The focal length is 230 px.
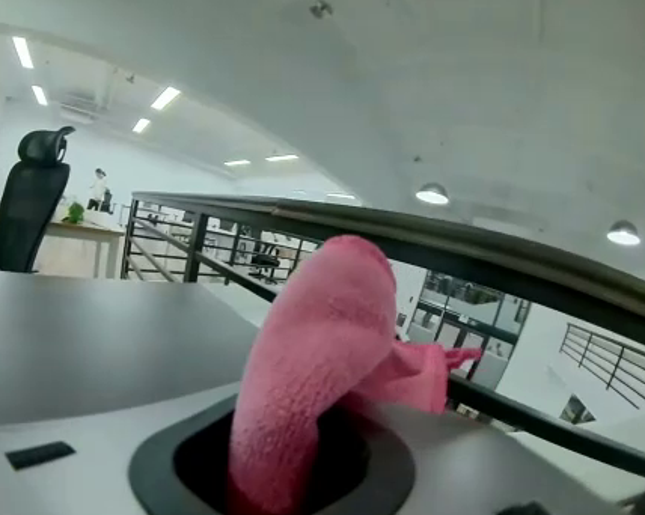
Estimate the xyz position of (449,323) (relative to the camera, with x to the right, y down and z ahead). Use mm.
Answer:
(4039, 1984, 6731)

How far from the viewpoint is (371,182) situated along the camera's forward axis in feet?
15.017

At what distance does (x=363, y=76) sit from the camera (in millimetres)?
2876

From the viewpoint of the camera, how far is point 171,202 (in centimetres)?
94.3

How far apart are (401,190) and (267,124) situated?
4.162 meters

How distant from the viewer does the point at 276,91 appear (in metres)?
2.342

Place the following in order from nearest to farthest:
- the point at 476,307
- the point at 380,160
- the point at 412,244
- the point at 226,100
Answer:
the point at 412,244 → the point at 226,100 → the point at 380,160 → the point at 476,307

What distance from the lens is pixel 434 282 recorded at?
7.030 metres

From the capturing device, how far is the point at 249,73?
2.013 metres

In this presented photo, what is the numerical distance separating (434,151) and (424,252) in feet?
15.511

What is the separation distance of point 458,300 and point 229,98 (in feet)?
24.578

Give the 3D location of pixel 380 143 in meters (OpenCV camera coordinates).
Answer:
(1.165, -2.178, 4.195)

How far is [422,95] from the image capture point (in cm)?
294.4

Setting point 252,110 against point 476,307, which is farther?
point 476,307

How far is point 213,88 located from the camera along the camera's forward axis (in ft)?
5.986

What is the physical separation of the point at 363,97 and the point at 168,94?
3.236m

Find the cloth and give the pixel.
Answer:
(320, 339)

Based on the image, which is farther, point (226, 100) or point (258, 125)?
point (258, 125)
